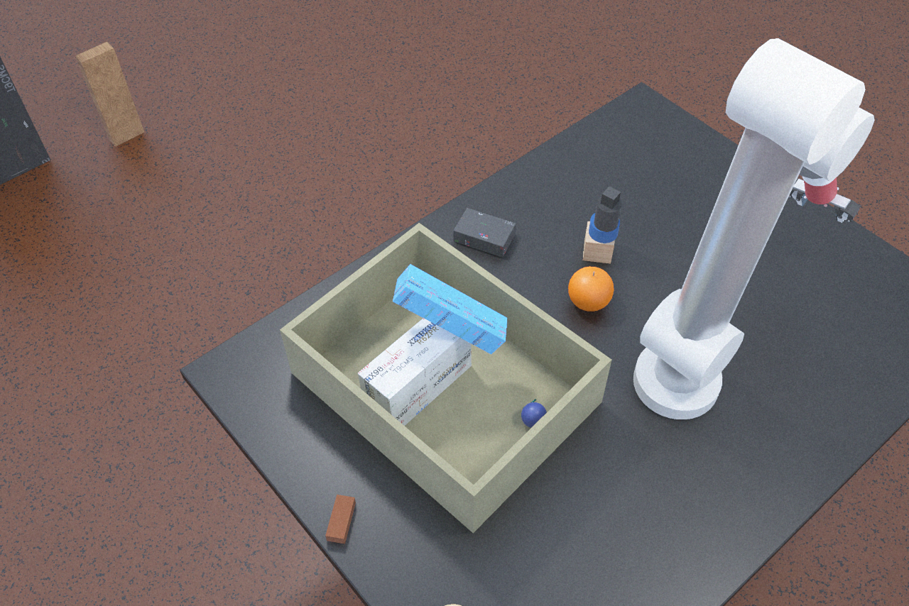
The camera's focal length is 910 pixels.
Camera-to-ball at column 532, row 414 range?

1.38 m

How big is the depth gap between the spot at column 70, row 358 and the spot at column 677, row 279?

0.75 m

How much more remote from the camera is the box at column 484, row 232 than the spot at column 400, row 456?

0.28 m

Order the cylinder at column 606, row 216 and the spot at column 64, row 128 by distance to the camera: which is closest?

the cylinder at column 606, row 216

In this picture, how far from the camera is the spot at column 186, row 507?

2.08 m

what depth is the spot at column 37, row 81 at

3.01 m

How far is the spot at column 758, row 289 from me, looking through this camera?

1.57 m

